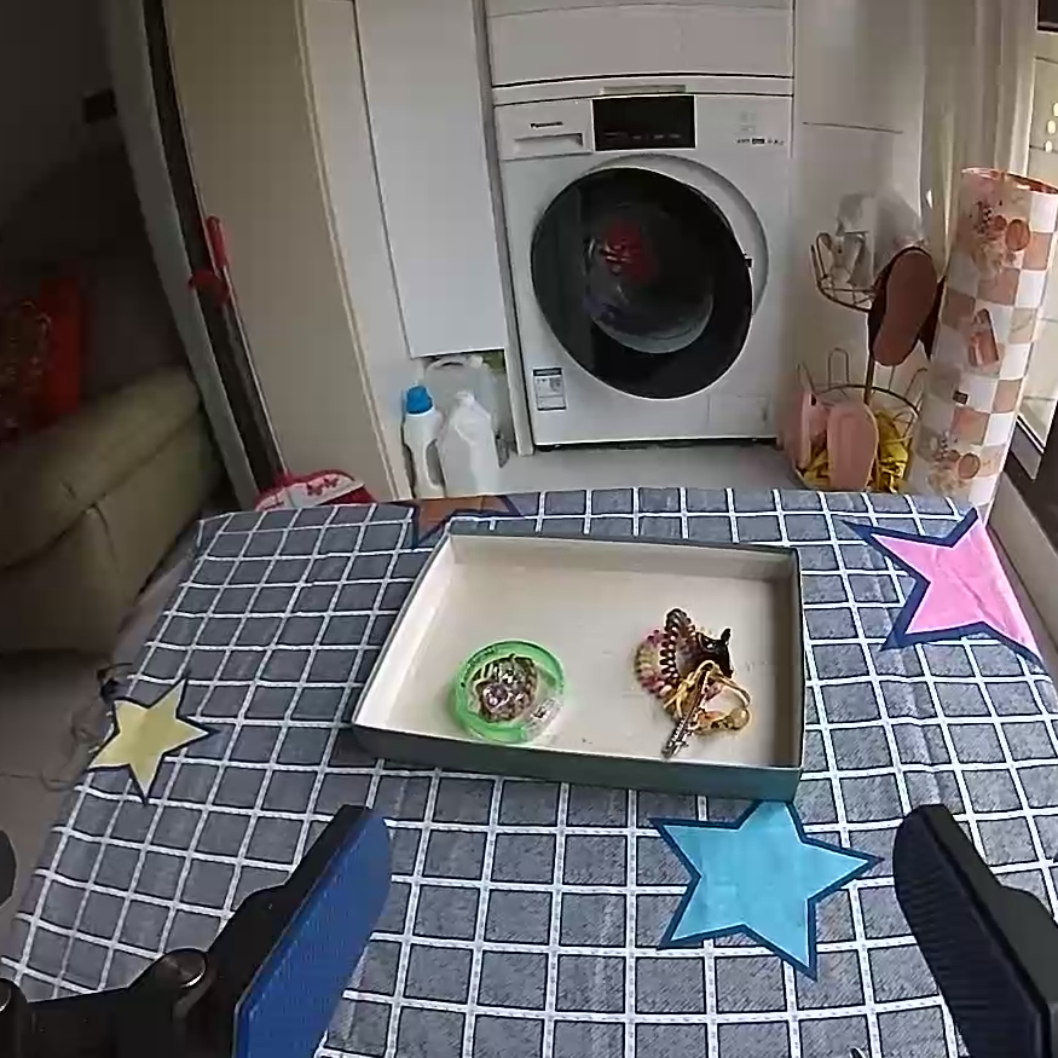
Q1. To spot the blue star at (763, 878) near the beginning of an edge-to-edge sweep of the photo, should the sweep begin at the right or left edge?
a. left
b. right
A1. b. right

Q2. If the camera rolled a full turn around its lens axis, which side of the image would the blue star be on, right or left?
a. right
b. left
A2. a. right

